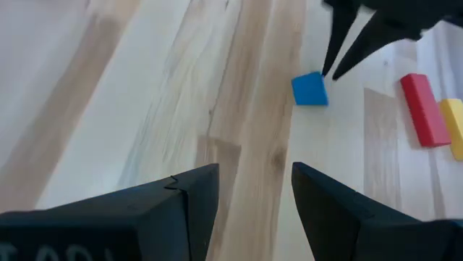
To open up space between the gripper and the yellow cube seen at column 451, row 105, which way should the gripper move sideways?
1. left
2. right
1

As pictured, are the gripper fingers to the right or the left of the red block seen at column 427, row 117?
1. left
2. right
1

